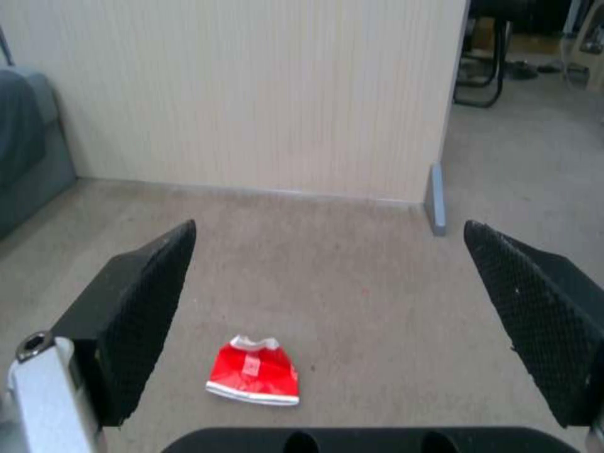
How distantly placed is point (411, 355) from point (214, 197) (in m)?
0.71

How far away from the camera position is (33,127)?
899 mm

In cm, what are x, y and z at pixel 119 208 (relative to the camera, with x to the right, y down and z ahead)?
(-57.8, -4.3, 98.1)

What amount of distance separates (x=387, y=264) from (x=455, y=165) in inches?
25.00

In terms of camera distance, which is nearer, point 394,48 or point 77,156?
point 394,48

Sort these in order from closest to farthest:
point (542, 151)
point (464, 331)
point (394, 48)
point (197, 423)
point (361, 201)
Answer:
point (197, 423), point (464, 331), point (394, 48), point (361, 201), point (542, 151)

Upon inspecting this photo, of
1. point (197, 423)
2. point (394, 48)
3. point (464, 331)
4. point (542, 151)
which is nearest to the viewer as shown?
point (197, 423)

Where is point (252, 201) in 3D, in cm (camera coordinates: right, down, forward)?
(-16.3, -6.1, 101.6)

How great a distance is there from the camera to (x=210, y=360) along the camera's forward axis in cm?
59.0

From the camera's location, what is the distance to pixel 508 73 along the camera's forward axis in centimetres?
246.5

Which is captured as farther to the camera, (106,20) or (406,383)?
(106,20)

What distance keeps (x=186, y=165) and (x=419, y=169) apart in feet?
2.53

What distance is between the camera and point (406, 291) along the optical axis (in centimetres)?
72.4

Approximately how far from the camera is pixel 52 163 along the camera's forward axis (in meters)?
0.99

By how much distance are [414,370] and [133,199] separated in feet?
3.03

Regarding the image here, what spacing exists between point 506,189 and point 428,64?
1.707 ft

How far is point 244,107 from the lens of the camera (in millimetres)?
951

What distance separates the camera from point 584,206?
3.314ft

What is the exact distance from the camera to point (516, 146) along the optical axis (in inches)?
54.53

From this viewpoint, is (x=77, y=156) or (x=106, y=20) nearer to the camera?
(x=106, y=20)

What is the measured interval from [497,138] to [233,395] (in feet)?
4.90

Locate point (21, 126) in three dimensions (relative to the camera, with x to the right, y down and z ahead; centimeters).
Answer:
(-77.9, -20.9, 86.2)

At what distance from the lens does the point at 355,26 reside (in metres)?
0.81
